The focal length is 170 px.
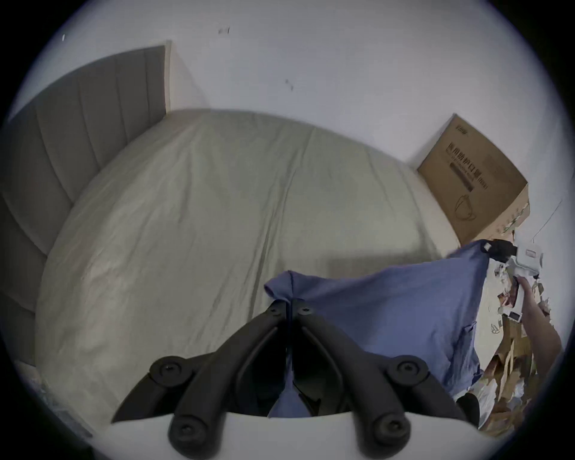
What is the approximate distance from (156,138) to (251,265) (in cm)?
55.8

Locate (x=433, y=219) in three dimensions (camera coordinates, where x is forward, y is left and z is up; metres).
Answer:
(0.540, -0.608, 0.047)

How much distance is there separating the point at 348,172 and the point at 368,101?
471 millimetres

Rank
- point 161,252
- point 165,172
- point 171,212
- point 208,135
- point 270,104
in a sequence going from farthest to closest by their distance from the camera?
point 270,104 > point 208,135 > point 165,172 > point 171,212 > point 161,252

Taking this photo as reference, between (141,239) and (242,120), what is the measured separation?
23.25 inches

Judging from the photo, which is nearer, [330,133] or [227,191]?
[227,191]

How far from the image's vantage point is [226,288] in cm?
23.0

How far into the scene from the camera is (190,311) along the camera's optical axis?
0.643ft

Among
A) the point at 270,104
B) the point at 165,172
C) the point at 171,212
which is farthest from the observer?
the point at 270,104

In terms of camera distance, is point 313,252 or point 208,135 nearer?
point 313,252

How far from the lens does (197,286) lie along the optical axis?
0.720 ft

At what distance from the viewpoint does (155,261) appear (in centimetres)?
21.8

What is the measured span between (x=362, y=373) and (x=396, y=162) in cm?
103.6

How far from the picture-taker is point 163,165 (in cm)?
34.1

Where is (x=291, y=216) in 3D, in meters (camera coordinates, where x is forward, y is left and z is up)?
(0.339, -0.007, 0.028)

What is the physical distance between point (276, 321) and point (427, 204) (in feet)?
2.753

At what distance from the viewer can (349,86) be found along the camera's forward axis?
554 mm

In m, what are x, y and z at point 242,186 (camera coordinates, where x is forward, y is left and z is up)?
(0.357, 0.100, 0.098)

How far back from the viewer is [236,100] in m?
0.623

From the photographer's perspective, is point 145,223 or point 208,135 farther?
point 208,135

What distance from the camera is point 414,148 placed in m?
0.761

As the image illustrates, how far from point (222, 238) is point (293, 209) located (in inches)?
6.15

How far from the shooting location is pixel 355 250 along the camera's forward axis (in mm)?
330
